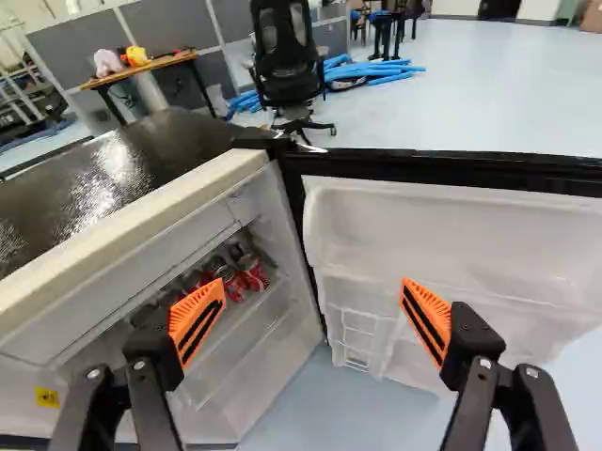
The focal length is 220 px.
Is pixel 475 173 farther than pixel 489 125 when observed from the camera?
No

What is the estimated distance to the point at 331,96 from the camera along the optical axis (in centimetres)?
277.3

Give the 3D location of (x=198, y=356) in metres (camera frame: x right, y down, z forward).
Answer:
(-0.256, 0.278, 0.510)

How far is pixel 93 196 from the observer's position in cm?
27.7

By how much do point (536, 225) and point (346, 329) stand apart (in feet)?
1.268

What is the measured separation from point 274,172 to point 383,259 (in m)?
0.212

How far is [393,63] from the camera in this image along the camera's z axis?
2932 millimetres

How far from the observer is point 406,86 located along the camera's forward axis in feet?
8.661

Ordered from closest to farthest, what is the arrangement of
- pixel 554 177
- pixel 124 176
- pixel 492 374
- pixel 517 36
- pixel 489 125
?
pixel 492 374
pixel 554 177
pixel 124 176
pixel 489 125
pixel 517 36

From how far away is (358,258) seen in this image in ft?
1.182

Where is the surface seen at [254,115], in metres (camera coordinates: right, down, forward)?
(-0.669, -1.426, 2.657)

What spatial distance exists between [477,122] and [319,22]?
2.352m

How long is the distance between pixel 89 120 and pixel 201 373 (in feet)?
10.228

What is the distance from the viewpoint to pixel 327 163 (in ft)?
0.918

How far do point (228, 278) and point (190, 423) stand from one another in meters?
0.365

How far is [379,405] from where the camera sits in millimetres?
734

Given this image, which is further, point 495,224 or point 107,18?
point 107,18

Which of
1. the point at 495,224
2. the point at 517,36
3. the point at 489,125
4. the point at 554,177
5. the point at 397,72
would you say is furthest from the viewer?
the point at 517,36

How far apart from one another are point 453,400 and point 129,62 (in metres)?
3.162

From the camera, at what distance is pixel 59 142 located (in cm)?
296.8

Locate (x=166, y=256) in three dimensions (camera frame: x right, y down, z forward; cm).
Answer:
(-22.8, 3.3, 35.1)

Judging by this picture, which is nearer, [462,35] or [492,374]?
[492,374]

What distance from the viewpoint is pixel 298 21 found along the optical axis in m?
1.385
